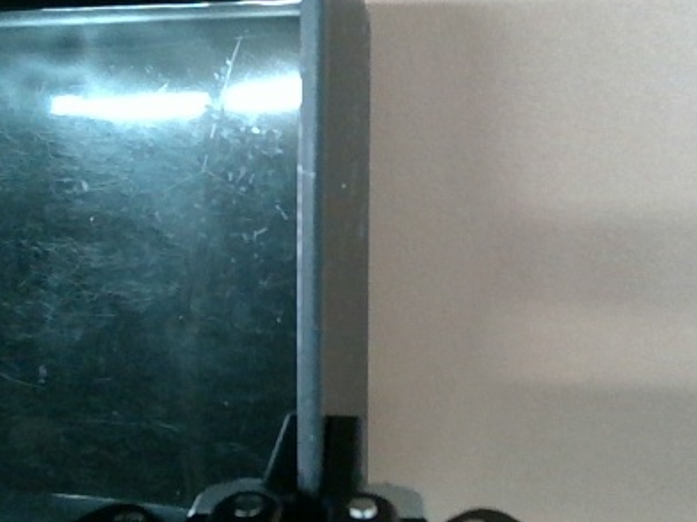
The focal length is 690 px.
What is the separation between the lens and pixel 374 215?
0.23 m

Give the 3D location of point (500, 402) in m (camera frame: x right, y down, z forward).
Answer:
(0.051, 0.047, 0.231)

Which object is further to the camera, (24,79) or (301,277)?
(24,79)

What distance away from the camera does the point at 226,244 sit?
234mm

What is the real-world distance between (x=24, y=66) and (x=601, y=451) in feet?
0.78

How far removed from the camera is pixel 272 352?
236 millimetres

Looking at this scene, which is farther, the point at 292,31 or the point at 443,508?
the point at 443,508

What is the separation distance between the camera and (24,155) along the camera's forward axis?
0.806ft

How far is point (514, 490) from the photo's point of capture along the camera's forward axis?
0.773 feet

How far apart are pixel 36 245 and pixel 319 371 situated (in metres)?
0.16

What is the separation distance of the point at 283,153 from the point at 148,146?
0.05 meters

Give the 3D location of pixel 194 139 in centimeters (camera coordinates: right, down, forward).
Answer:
(-5.2, -4.1, 23.1)

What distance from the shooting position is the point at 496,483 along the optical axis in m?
0.24

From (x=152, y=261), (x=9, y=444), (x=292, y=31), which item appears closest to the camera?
(x=292, y=31)

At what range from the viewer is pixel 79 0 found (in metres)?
0.23

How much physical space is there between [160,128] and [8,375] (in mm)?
109

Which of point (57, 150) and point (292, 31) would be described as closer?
point (292, 31)

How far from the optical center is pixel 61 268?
0.25 meters

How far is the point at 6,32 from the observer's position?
240 mm

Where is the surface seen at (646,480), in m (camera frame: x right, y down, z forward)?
(0.099, 0.073, 0.229)

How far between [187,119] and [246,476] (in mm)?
123

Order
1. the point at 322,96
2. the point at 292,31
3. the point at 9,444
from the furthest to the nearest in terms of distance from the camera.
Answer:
1. the point at 9,444
2. the point at 292,31
3. the point at 322,96

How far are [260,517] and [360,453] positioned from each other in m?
0.03
